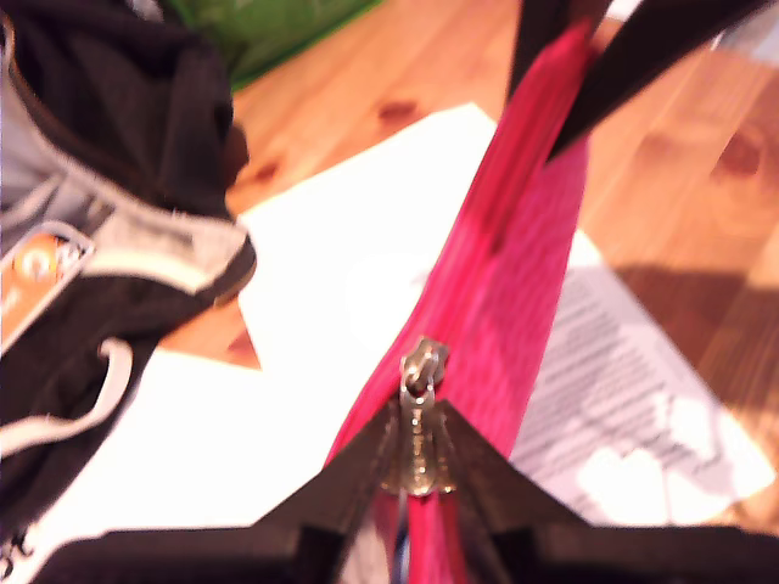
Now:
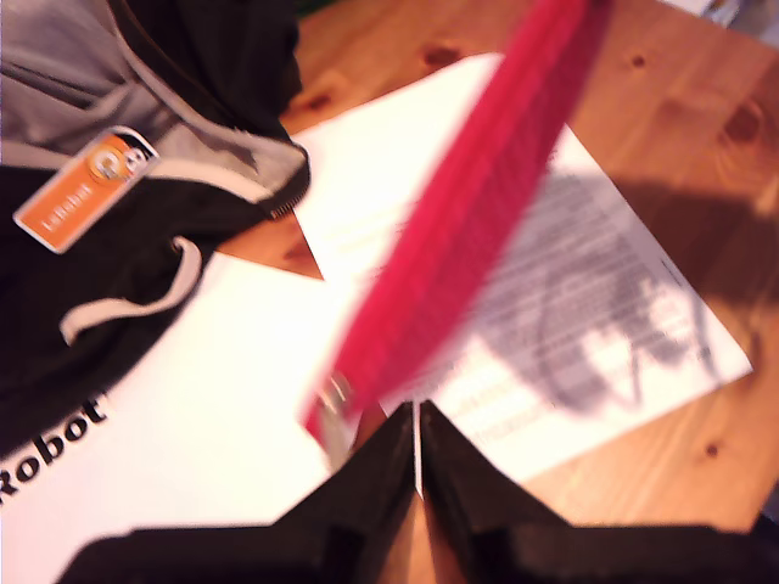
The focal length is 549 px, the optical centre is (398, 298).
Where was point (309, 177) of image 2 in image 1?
[255, 257]
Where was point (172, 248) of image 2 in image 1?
[97, 355]
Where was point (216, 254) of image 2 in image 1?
[157, 350]
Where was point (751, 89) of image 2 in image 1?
[747, 113]
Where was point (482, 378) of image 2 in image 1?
hidden
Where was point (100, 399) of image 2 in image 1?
[28, 532]
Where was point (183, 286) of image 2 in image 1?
[109, 398]
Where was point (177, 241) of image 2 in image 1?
[104, 345]
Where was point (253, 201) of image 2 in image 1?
[192, 290]
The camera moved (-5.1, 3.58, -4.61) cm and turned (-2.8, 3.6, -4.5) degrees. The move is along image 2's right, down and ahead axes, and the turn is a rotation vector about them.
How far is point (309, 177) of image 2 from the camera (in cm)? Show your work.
In image 1: (255, 257)
Lens distortion: small
Corrected for the turn = (255, 257) rotated by (2.8, -3.6, 4.5) degrees = (221, 216)
Shift in x = 221 - 309 = -88 px
Pixels from centre = 221 - 398 = -177 px
Depth = (focal length * move right - pixels from centre * move ahead) / shift = (549 * (-5.1) - (-177) * (-4.61)) / (-88) = (-2799.9 - 815.97) / (-88) = -3615.87 / (-88) = 41.1 cm
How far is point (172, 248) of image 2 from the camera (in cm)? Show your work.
In image 1: (97, 355)
Lens distortion: small
Corrected for the turn = (97, 355) rotated by (2.8, -3.6, 4.5) degrees = (49, 304)
Shift in x = 49 - 172 = -123 px
Pixels from centre = 49 - 398 = -349 px
Depth = (focal length * move right - pixels from centre * move ahead) / shift = (549 * (-5.1) - (-349) * (-4.61)) / (-123) = (-2799.9 - 1608.89) / (-123) = -4408.79 / (-123) = 35.8 cm
